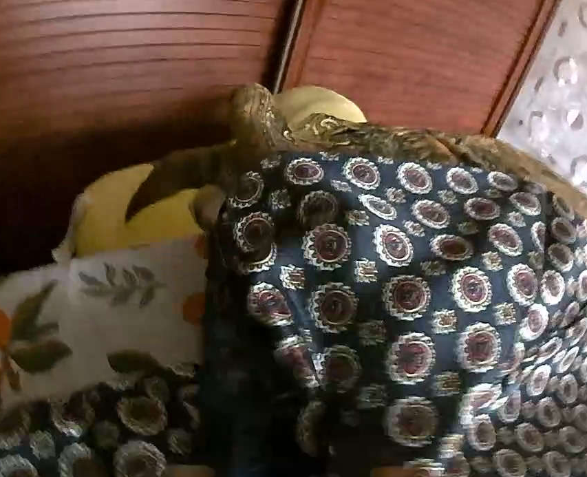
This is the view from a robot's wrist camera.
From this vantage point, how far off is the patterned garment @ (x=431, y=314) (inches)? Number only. 4.9
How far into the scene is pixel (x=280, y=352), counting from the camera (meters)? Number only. 0.106
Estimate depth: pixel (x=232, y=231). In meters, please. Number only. 0.123
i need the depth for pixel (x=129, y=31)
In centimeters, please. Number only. 53.7
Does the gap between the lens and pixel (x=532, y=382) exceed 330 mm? nope
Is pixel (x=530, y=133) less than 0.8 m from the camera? nope
